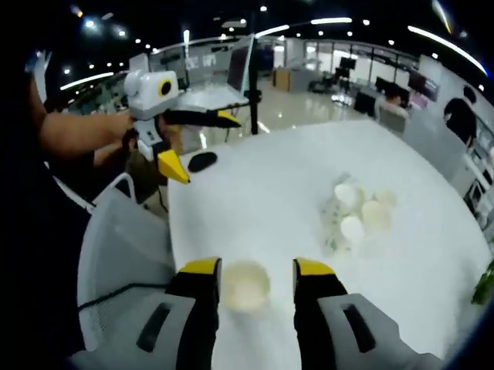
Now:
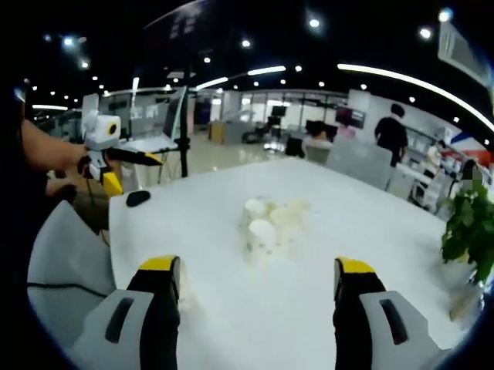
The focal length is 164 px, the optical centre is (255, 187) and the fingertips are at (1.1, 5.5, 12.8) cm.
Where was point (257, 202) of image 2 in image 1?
[347, 187]
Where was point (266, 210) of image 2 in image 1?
[357, 201]
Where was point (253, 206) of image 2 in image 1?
[343, 193]
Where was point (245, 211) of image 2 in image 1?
[333, 199]
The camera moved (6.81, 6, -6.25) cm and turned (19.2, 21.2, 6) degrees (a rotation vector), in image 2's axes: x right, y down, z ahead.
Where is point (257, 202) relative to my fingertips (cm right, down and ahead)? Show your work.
Match in image 1: (347, 187)
Lens distortion: noticeable, but triangulation still works here
With the camera's turn undone = (347, 187) rotated by (-19.2, -21.2, -6) degrees = (283, 235)
Disparity in y = 235 − 202 = 33 px
Pixels from centre = 235 − 187 = 48 px
Depth = (focal length × move down − pixels from centre × move ahead) / disparity = (164 × 6 − 48 × (-6.25)) / 33 = (984 − (-300)) / 33 = 1284 / 33 = 38.9 cm
Right of the camera = (x − centre x) × depth / focal length = (257 − 255) × 38.9 / 164 = 0.5 cm
Down from the camera = (y − centre y) × depth / focal length = (202 − 187) × 38.9 / 164 = 3.6 cm
Offset = (right, down, depth) − fingertips = (0.5, 3.6, 38.9) − (1.1, 5.5, 12.8) = (-0.6, -1.9, 26.1) cm
Between the fingers? no
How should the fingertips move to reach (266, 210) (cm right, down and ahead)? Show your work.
Match in image 1: (357, 201)
Lens distortion: noticeable, but triangulation still works here
With the camera's turn undone = (357, 201) rotated by (-19.2, -21.2, -6) degrees = (293, 247)
Disparity in y = 247 − 210 = 37 px
Pixels from centre = 247 − 187 = 60 px
Depth = (focal length × move down − pixels from centre × move ahead) / disparity = (164 × 6 − 60 × (-6.25)) / 37 = (984 − (-375)) / 37 = 1359 / 37 = 36.7 cm
Right of the camera = (x − centre x) × depth / focal length = (266 − 255) × 36.7 / 164 = 2.5 cm
Down from the camera = (y − centre y) × depth / focal length = (210 − 187) × 36.7 / 164 = 5.1 cm
Offset = (right, down, depth) − fingertips = (2.5, 5.1, 36.7) − (1.1, 5.5, 12.8) = (1.4, -0.4, 23.9) cm
Between the fingers? no
